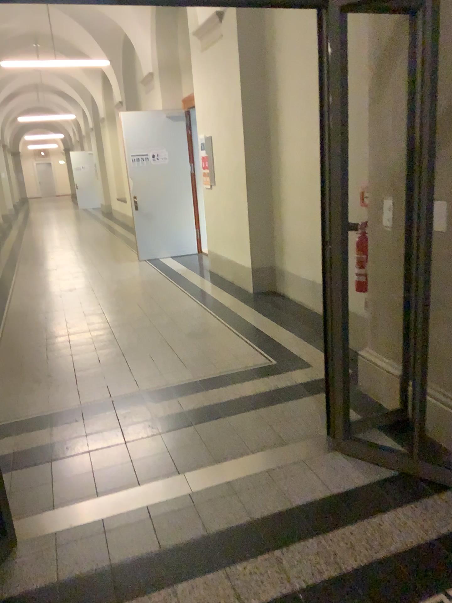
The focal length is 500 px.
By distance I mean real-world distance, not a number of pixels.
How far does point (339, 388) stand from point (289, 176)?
297 cm

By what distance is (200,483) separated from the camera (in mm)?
2422

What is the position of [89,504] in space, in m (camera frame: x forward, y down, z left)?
(2.32, 0.97, 0.63)

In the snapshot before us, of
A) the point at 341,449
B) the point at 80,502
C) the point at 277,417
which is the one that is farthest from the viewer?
the point at 277,417

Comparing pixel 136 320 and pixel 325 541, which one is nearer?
pixel 325 541

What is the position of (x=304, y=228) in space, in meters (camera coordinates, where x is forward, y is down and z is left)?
(4.87, -0.65, -0.77)

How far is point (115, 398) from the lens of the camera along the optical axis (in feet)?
11.1

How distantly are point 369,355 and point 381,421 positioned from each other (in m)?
0.44

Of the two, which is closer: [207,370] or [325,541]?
[325,541]

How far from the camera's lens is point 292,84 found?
476cm

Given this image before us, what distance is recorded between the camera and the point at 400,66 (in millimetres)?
2459

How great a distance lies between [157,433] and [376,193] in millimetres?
1863

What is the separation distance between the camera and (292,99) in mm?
4781

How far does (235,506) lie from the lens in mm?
2236

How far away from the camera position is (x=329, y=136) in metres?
2.18

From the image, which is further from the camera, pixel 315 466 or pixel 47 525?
pixel 315 466

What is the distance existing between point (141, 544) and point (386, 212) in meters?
2.06

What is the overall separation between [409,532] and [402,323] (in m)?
0.99

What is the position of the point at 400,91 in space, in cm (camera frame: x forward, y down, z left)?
(248, -101, -87)

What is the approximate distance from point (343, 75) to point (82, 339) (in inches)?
132

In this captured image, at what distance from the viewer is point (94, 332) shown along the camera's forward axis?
475 centimetres

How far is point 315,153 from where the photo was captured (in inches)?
180

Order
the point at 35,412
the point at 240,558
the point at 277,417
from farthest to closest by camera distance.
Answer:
1. the point at 35,412
2. the point at 277,417
3. the point at 240,558
